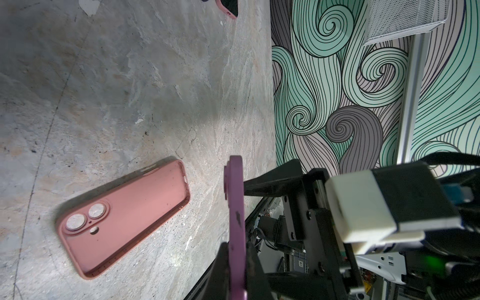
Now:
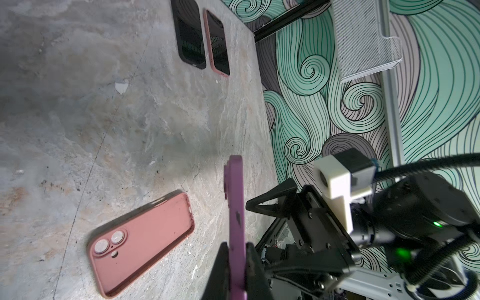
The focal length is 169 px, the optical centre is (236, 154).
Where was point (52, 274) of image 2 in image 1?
[8, 258]
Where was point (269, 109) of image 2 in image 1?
[275, 69]
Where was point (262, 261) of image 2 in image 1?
[255, 230]
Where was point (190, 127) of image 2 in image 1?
[188, 79]
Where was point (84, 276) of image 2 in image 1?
[55, 256]
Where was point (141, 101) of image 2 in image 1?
[121, 32]
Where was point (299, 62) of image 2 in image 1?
[319, 13]
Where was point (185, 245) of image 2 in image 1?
[179, 216]
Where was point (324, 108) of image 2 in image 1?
[337, 75]
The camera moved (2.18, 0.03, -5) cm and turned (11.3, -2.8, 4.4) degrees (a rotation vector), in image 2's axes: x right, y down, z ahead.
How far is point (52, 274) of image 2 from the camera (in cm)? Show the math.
Match in image 1: (8, 258)
Lens distortion: small, but non-square pixels can throw off triangulation
Depth by eye ≈ 17.1 cm
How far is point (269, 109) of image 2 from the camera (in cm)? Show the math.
Match in image 1: (275, 69)
Lens distortion: small, but non-square pixels can throw off triangulation
Depth by eye ≈ 77.9 cm
